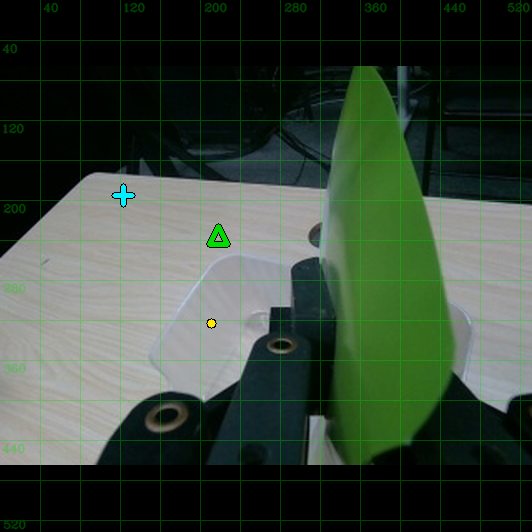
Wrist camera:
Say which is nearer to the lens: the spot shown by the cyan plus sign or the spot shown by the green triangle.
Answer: The spot shown by the green triangle.
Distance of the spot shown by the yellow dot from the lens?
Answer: Roughly 0.369 metres from the viewpoint.
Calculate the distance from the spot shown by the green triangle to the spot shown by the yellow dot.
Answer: Somewhere around 0.184 metres.
